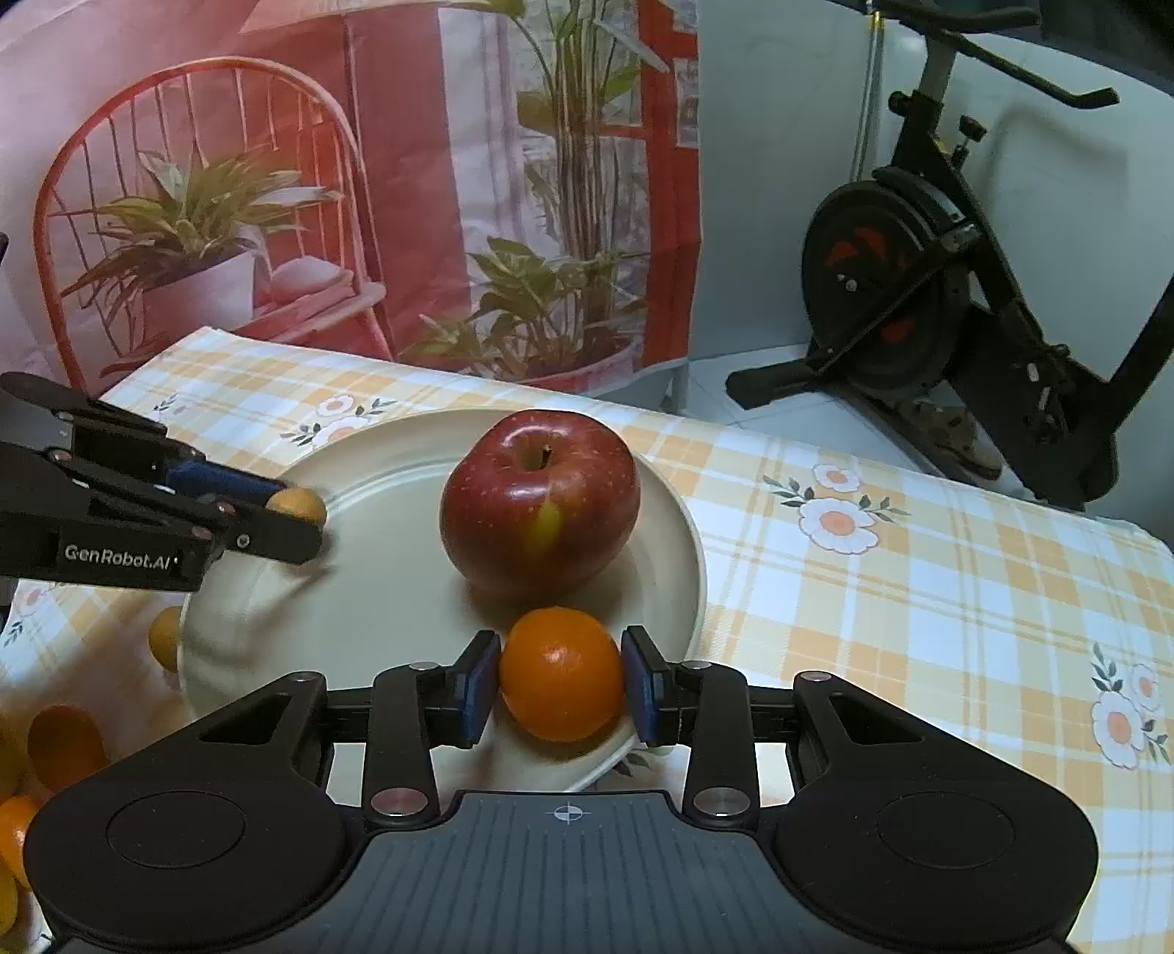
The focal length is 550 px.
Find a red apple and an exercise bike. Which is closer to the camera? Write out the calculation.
Red apple: at (540, 505), depth: about 16.0 cm
Exercise bike: at (894, 246), depth: about 81.2 cm
Comparison: 16.0 < 81.2
Closer to the camera: red apple
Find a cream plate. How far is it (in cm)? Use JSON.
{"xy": [381, 601], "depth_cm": 20.3}
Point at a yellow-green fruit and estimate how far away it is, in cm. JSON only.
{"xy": [165, 627], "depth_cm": 17.2}
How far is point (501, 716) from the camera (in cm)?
16.5
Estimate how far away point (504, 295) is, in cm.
70.2
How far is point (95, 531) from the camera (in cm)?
10.2
